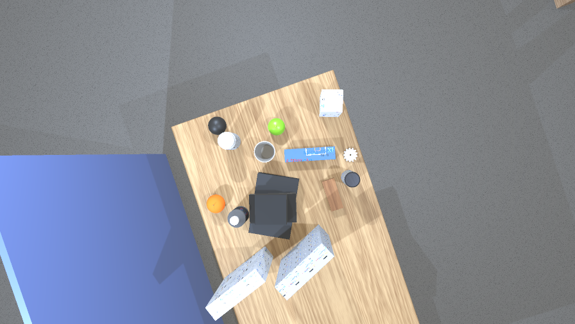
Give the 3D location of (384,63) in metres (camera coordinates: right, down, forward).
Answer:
(0.566, -0.573, 2.269)

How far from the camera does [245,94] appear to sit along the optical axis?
2.313 m

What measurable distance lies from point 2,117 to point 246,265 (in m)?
1.996

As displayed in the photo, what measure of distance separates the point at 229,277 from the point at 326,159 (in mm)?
548

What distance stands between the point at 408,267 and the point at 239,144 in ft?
4.613

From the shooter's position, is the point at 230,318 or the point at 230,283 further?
the point at 230,318

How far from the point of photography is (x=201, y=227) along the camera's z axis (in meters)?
2.345

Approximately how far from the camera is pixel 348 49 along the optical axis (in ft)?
7.472

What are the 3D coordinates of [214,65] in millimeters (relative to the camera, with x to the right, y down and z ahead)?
(-433, -570, 2318)

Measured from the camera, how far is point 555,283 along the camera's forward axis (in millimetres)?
2253

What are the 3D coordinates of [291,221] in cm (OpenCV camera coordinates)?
(1.5, 20.8, 136.4)

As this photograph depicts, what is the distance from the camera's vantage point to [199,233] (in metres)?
2.347

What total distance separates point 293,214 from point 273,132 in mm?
298

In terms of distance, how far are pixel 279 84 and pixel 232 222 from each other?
1187mm

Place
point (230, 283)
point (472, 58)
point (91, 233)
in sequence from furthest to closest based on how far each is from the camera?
point (472, 58), point (91, 233), point (230, 283)

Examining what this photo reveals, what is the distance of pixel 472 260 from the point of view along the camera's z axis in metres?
2.273

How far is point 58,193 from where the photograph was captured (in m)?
1.266

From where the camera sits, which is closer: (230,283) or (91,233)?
(230,283)

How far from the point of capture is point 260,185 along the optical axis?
1403 millimetres

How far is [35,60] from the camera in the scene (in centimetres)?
237.0

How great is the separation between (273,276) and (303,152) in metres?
0.476

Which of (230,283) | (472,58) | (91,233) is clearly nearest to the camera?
(230,283)

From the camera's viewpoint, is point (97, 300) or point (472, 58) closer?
point (97, 300)
